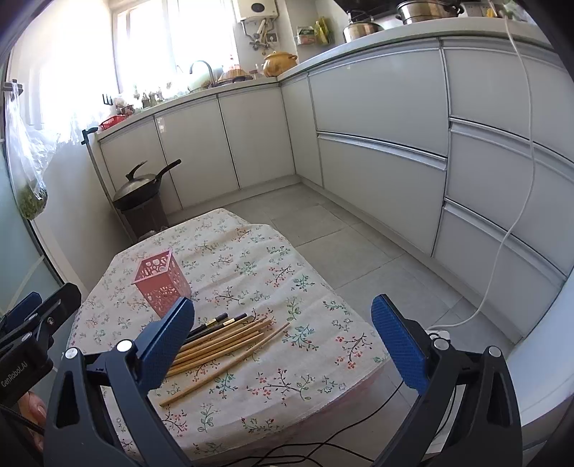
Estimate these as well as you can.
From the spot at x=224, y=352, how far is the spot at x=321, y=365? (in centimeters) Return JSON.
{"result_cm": 14.2}
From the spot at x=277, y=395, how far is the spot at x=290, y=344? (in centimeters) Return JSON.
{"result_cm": 8.1}
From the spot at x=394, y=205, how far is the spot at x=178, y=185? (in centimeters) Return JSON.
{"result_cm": 120.9}
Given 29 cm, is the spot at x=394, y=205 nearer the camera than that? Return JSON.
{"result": false}
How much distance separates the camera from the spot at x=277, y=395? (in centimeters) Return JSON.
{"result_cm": 22.4}
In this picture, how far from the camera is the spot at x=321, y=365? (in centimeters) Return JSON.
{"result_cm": 25.3}
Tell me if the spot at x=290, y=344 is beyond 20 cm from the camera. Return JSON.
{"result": true}
